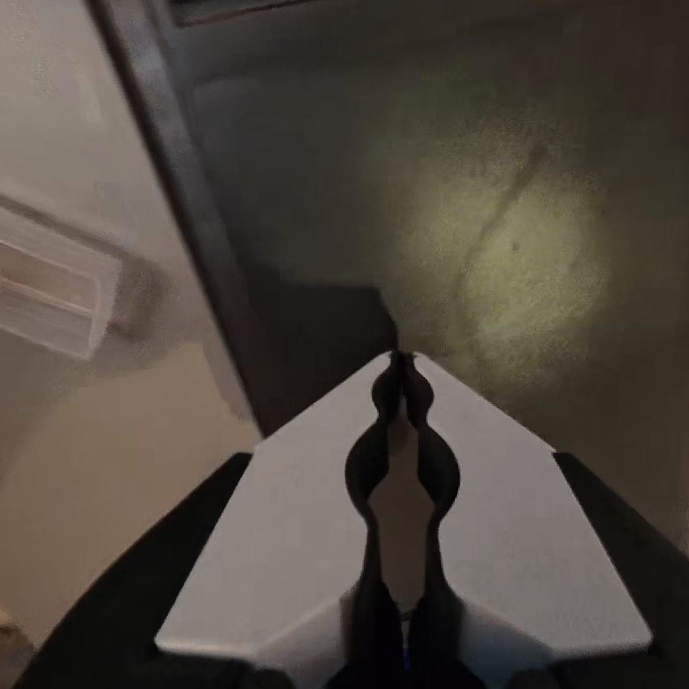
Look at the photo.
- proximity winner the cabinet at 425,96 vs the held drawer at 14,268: the cabinet
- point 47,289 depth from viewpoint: 36.6 cm
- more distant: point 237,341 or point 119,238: point 119,238
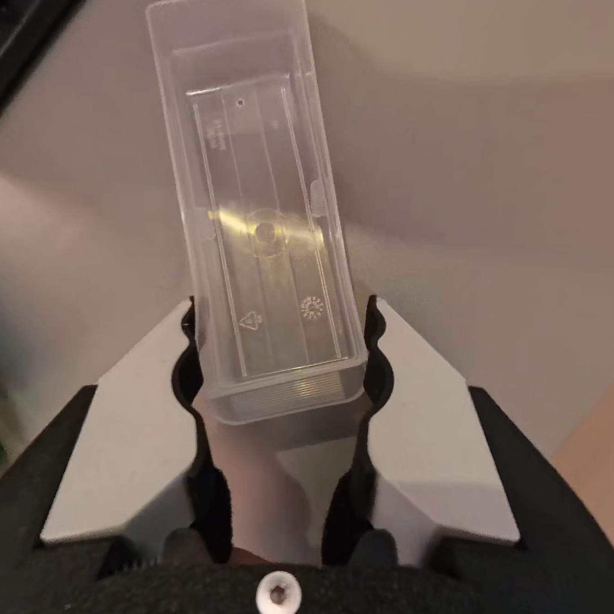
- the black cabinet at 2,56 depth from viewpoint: 18.5 cm
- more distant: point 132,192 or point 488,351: point 132,192
